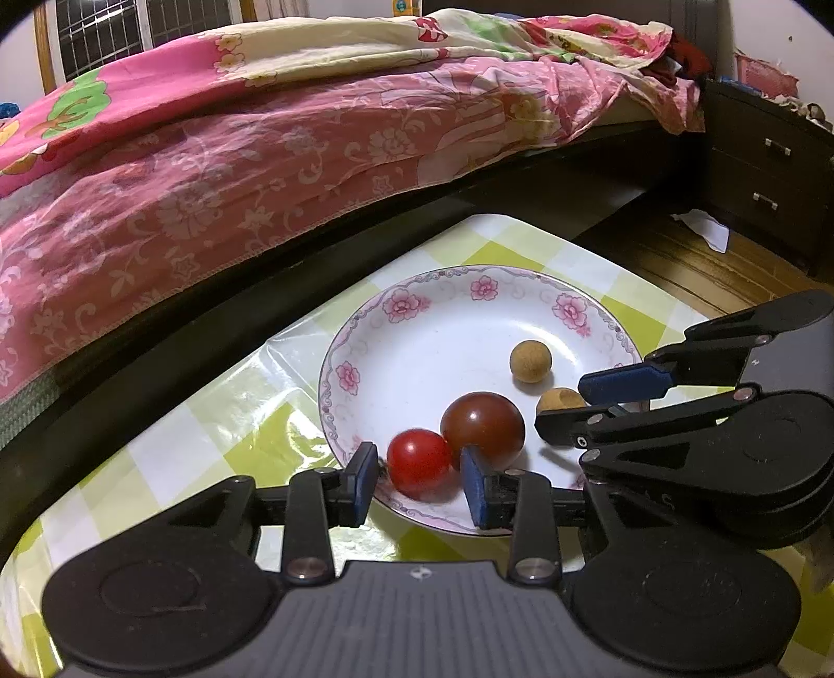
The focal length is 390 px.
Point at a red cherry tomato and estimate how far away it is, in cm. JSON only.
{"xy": [418, 459], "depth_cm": 15.1}
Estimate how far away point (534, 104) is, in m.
0.343
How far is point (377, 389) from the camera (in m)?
0.228
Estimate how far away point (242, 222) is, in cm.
23.1
